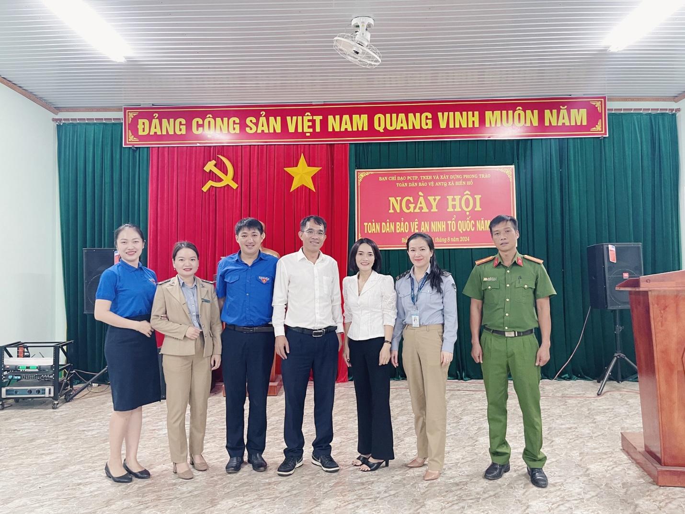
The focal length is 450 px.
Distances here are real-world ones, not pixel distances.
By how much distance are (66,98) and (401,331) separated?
4.52 meters

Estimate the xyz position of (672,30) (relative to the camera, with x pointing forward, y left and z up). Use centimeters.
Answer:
(355, -258, 177)

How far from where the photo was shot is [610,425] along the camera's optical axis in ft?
10.9

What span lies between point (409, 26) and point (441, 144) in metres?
1.74

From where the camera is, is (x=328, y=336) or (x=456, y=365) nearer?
(x=328, y=336)

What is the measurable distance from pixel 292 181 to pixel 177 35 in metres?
1.85

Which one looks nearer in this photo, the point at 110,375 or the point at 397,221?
the point at 110,375

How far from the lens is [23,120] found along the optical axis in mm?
4621

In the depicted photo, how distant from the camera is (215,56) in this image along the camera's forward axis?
12.9 feet

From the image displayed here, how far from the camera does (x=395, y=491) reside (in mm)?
2289

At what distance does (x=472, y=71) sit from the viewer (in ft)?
13.9

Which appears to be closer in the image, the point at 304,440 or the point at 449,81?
the point at 304,440

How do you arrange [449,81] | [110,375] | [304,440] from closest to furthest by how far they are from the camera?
[110,375] → [304,440] → [449,81]

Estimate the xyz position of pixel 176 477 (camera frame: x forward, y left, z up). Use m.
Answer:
(2.48, 0.90, -1.20)

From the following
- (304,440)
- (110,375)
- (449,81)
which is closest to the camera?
(110,375)

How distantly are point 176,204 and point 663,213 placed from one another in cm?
522

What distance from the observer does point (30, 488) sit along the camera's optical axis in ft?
7.88

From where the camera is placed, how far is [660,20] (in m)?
3.41

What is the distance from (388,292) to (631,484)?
1585 millimetres

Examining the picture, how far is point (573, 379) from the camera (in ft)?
15.6

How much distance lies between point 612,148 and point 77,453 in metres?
5.54

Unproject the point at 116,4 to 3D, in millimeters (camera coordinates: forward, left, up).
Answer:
(3148, 1563, 1750)

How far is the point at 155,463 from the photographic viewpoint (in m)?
2.68
